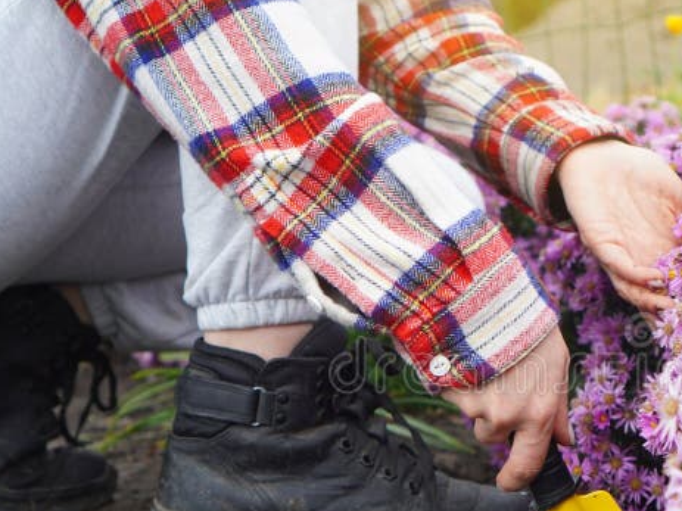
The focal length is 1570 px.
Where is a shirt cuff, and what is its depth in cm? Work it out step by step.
Position in the image: (479, 327)
Edge pixels: (413, 365), (542, 292)
Apparent span = √((542 - 413)² + (365 - 292)²) = 148 px
Actual span ≈ 9.4 cm
Distance = focal length · actual span / apparent span = 1570 · 9.4 / 148 = 99.7 cm
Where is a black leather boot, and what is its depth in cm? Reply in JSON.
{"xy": [321, 486], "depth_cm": 115.4}
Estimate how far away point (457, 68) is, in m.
1.25
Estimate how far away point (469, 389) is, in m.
1.00
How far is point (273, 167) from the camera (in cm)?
99.8
